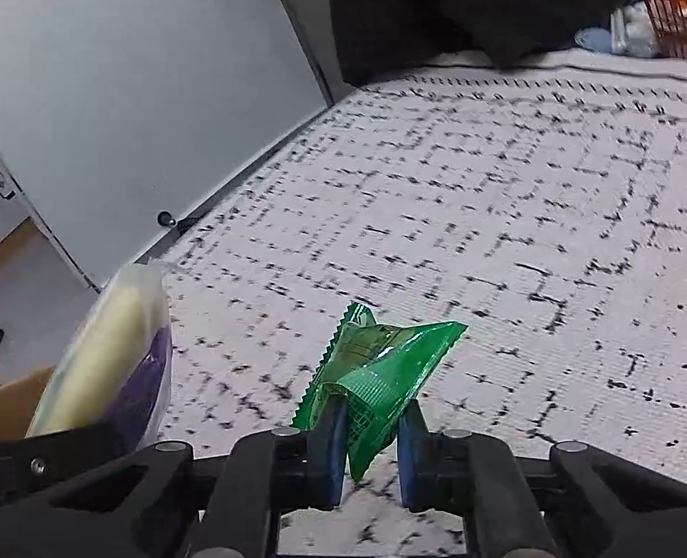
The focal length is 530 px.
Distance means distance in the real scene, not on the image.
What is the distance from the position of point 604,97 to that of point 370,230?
23.0 centimetres

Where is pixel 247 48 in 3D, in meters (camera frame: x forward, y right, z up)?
(1.426, -0.285, 0.667)

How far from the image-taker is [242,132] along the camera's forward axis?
1503 mm

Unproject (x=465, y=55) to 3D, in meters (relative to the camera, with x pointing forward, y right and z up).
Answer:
(0.531, 0.130, 0.244)

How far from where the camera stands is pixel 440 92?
506 mm

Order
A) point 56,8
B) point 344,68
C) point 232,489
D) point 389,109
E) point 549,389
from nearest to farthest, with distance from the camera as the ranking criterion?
point 232,489 → point 549,389 → point 389,109 → point 344,68 → point 56,8

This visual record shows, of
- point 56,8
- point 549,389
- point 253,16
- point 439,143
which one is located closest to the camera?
point 549,389

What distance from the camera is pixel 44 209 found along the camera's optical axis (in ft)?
3.95

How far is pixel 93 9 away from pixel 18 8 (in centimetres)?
20.1

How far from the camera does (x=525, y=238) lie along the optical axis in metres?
0.32

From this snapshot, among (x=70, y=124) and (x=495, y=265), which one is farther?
(x=70, y=124)

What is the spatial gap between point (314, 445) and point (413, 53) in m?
0.53

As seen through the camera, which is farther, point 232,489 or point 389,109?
point 389,109

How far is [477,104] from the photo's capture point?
45.9cm

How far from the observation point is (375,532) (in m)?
0.22

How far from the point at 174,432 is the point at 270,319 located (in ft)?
0.34

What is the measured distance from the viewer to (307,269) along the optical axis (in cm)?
39.1

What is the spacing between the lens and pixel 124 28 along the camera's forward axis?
1.18 metres

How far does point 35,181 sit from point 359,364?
1.32 m

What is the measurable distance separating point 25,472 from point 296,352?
24.4cm

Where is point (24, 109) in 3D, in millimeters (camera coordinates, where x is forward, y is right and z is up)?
(1090, -791, 413)

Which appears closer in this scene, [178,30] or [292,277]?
[292,277]

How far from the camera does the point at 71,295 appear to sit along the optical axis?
5.160ft
